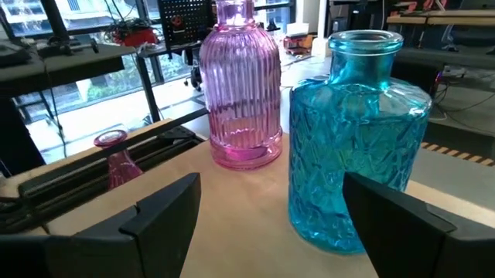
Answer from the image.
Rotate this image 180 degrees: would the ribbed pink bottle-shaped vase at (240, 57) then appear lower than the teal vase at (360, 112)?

Yes.

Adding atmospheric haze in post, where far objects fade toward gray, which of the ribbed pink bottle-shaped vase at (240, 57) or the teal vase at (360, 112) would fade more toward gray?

The ribbed pink bottle-shaped vase.

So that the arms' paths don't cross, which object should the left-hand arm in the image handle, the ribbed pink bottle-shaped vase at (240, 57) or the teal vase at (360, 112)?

The ribbed pink bottle-shaped vase.

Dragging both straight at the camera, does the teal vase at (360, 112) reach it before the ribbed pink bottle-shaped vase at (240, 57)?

Yes.

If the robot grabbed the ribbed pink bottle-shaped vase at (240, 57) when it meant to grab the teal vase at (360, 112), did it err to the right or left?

Left.

